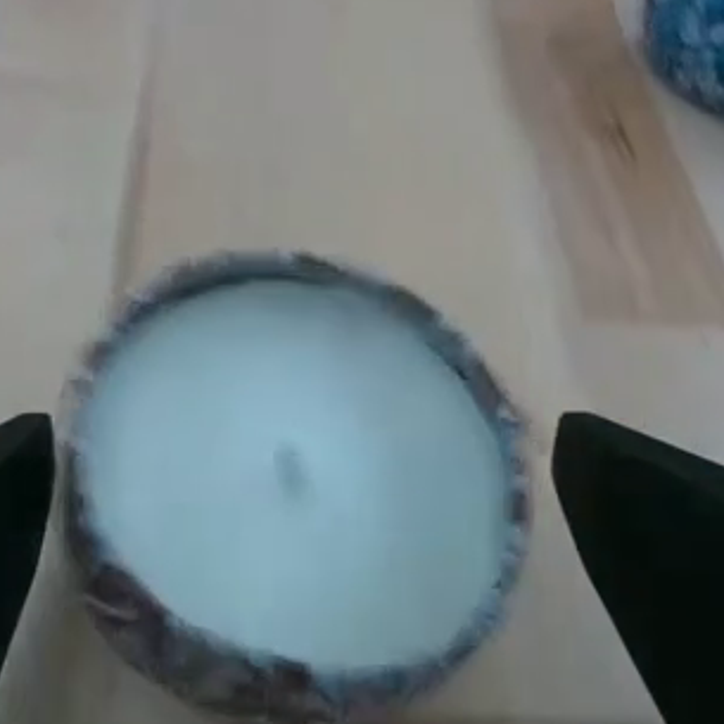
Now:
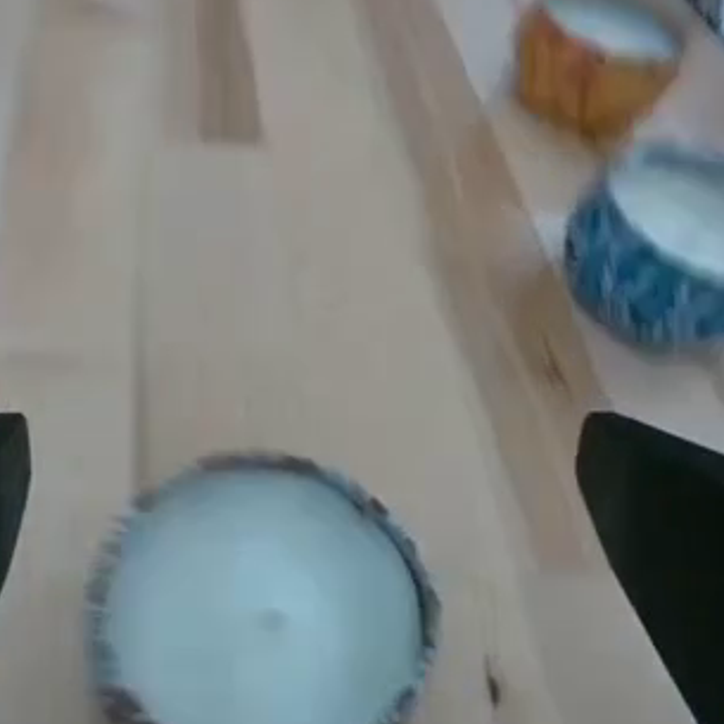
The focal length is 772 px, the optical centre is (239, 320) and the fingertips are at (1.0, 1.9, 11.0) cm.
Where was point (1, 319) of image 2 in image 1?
[0, 44]
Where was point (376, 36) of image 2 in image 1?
out of view
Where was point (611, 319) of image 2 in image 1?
[691, 82]
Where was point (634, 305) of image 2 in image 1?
[722, 54]
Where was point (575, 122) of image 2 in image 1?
out of view
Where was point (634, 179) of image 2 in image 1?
out of view
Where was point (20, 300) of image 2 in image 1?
[23, 31]
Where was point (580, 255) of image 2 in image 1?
[661, 2]
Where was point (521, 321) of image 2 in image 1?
[585, 91]
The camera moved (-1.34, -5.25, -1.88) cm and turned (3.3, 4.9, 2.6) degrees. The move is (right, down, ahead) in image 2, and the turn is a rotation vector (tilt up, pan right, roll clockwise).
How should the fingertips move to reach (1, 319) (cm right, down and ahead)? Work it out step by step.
In image 1: (0, 44)
Lens distortion: small
With the camera's turn undone = (0, 44) rotated by (-3.3, -4.9, -2.6) degrees = (-81, 98)
Disparity in y = 98 − 319 = -221 px
Pixels from centre = 98 − 320 = -222 px
Depth = (focal length × move down − pixels from centre × move ahead) / disparity = (772 × (-5.25) − (-222) × (-1.88)) / (-221) = (-4053 − 417.36) / (-221) = -4470.36 / (-221) = 20.2 cm
Right of the camera = (x − centre x) × depth / focal length = (1 − 239) × 20.2 / 772 = -6.2 cm
Down from the camera = (y − centre y) × depth / focal length = (319 − 320) × 20.2 / 772 = 0.0 cm
Offset = (right, down, depth) − fingertips = (-6.2, 0.0, 20.2) − (1.0, 1.9, 11.0) = (-7.2, -1.9, 9.2) cm
Between the fingers? no
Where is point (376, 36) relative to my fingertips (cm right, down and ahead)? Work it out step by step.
In image 1: out of view, so can't triangulate
Depth by eye ≈ 31.2 cm
Right of the camera = (x − centre x) × depth / focal length = (376 − 239) × 31.2 / 772 = 5.5 cm
Down from the camera = (y − centre y) × depth / focal length = (36 − 320) × 31.2 / 772 = -11.5 cm
Offset = (right, down, depth) − fingertips = (5.5, -11.5, 31.2) − (1.0, 1.9, 11.0) = (4.5, -13.4, 20.2) cm
Between the fingers? no
